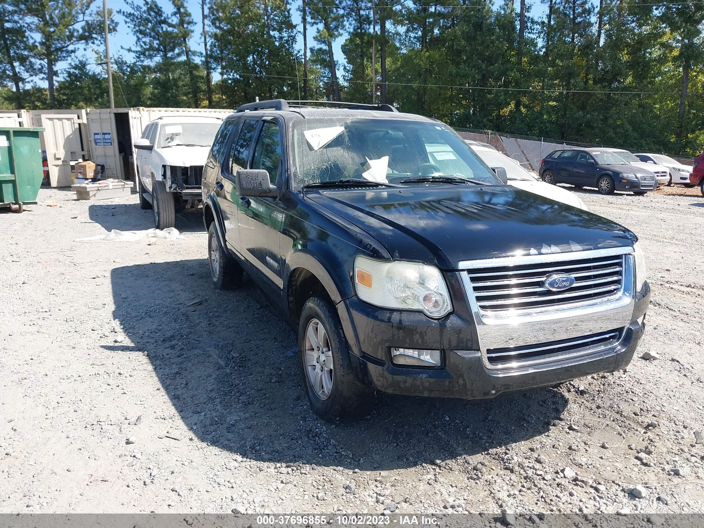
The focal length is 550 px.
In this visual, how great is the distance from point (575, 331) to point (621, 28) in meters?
38.6

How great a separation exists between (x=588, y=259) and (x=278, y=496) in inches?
82.6

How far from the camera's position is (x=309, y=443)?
3305 mm

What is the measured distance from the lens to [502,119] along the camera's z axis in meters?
38.1

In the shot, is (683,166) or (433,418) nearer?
(433,418)

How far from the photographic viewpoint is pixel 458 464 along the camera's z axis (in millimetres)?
3109

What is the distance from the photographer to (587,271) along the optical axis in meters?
3.05

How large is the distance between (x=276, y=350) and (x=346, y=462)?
1732 mm

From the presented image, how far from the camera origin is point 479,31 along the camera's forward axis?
1505 inches

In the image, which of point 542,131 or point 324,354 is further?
point 542,131

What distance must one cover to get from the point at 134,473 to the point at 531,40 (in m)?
39.9

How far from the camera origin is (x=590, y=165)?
18422 mm

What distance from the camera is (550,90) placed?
3544 centimetres

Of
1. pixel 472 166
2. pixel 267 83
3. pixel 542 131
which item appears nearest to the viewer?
pixel 472 166

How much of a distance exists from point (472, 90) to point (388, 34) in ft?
30.0

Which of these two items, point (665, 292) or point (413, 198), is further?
point (665, 292)

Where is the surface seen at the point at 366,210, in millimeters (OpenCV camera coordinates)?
(92, -337, 3445)

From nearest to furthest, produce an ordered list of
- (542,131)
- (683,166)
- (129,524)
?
1. (129,524)
2. (683,166)
3. (542,131)

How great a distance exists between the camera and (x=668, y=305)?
5777 mm

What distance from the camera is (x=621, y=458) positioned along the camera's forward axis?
123 inches

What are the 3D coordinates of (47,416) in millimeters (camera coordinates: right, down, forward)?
(-2007, 1004, 3625)

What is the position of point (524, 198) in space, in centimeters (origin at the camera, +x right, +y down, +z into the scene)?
(126, -48, 400)

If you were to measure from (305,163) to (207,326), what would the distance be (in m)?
2.06
